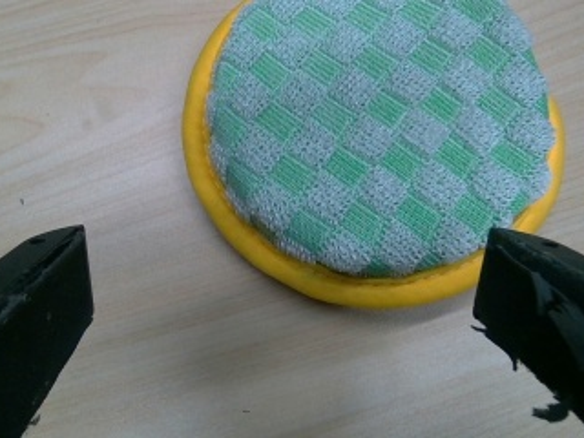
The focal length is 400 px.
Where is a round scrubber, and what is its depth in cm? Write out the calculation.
Pixel: (380, 137)
Edges: (187, 154), (563, 154)
Apparent span = 563 − 187 = 376 px
Physical span ≈ 11.9 cm
Distance from the camera = focal length × physical span ÷ apparent span = 400 × 11.9 ÷ 376 = 12.7 cm
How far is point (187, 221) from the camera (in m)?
0.144
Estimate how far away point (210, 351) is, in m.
0.135
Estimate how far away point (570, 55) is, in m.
0.150
